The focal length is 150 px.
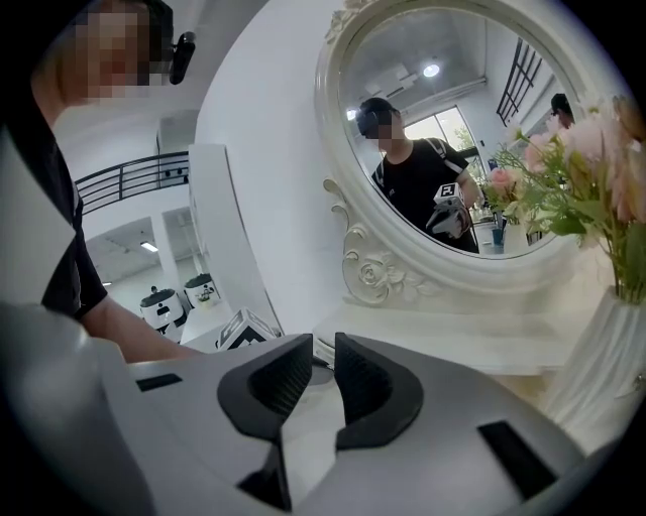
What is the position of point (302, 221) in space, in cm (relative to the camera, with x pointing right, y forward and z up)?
(-7.0, 48.9, 12.4)

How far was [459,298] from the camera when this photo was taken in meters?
0.211

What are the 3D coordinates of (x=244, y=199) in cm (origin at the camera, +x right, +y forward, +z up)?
(-44.4, 77.4, 34.0)

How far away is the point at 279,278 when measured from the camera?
2.468 ft

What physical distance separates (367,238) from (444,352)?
0.238 m

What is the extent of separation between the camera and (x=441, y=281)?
218 mm

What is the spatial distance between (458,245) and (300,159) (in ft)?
1.486

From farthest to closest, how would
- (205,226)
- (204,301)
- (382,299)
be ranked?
(204,301) > (205,226) > (382,299)

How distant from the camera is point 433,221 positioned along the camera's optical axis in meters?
0.234

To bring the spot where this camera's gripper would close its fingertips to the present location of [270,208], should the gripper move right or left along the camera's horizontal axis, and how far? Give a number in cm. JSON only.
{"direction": "left", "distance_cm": 22.0}

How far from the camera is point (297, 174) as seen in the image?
1.433ft

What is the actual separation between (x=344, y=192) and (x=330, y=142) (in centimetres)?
11.4

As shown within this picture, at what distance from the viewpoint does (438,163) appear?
20.5cm

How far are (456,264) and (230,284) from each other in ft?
3.209

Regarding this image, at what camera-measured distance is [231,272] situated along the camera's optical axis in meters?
0.818

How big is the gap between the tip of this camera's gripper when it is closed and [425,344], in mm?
207

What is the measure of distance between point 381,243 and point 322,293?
31.3cm

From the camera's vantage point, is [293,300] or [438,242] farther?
[293,300]

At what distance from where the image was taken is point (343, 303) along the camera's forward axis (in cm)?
42.1

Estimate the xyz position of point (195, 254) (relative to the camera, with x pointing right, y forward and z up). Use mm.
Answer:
(-3450, 3403, 125)

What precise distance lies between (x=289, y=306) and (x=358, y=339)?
734 mm

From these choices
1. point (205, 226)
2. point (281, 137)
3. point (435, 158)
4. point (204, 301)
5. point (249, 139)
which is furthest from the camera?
point (204, 301)

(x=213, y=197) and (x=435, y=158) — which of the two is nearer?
(x=435, y=158)

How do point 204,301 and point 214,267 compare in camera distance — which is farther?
point 204,301

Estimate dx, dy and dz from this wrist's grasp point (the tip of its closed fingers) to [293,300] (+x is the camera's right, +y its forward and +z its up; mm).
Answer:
(-140, 612, -150)

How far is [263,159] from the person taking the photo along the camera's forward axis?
538 millimetres

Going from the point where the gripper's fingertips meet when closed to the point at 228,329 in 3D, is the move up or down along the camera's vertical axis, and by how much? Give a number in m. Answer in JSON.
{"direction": "down", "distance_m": 0.048}
